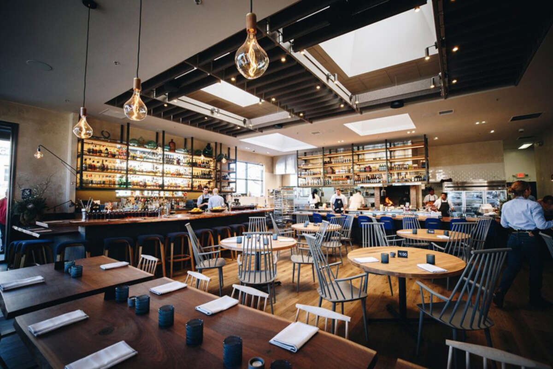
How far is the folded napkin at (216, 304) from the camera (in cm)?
169.8
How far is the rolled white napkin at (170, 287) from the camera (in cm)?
202.0
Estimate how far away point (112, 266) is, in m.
2.660
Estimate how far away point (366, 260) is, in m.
2.863
